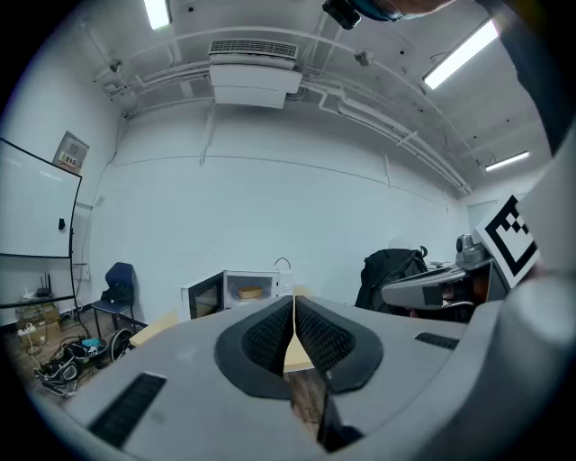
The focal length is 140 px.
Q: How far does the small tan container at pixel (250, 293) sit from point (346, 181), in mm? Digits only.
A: 1629
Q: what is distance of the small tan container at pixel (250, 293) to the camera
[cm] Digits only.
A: 81.2
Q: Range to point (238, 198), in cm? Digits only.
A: 131.3
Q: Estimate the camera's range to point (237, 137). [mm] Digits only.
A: 1387
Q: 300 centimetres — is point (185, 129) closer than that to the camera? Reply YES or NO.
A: YES
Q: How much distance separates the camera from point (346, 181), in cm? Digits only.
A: 160.5
